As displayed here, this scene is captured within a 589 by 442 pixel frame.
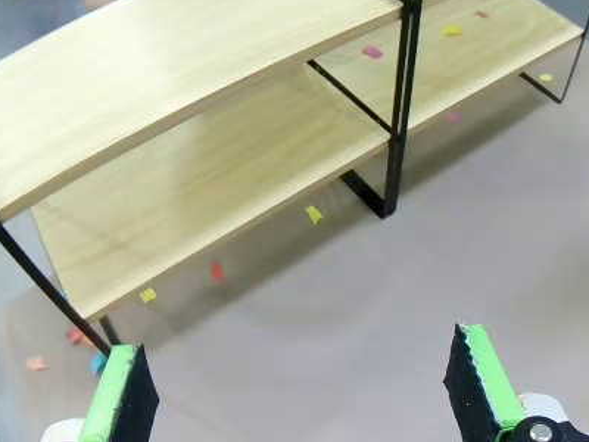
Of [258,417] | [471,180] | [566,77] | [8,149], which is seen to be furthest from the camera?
[566,77]

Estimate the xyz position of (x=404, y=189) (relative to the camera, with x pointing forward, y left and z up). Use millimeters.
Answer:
(766, -159, 46)

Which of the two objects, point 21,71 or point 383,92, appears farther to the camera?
point 383,92

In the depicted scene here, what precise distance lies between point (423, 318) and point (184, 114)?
1.327ft

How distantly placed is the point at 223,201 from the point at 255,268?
16.2cm

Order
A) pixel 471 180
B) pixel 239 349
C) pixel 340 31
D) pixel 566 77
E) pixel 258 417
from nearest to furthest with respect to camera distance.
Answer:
pixel 340 31 → pixel 258 417 → pixel 239 349 → pixel 471 180 → pixel 566 77

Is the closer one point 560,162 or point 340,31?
point 340,31

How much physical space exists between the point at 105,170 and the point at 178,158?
9.2 cm

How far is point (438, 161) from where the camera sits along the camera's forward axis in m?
0.790

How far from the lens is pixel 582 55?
924mm

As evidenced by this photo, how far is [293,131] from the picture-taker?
24.55 inches

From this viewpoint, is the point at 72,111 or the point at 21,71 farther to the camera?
the point at 21,71

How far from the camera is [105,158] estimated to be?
386 millimetres

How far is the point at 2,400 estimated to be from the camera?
4.604 ft

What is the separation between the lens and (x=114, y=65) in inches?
17.12

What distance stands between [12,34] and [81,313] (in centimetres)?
264.7

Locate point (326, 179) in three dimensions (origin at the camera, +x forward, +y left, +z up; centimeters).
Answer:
(58.5, -3.5, 4.6)

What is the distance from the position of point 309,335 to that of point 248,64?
356 millimetres

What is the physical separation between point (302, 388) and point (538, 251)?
37.2cm

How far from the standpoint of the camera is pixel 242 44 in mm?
438

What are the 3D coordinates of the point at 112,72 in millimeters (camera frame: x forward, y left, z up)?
(430, 156, 127)

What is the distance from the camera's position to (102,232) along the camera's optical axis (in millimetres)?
558

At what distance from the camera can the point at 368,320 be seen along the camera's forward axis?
655 mm
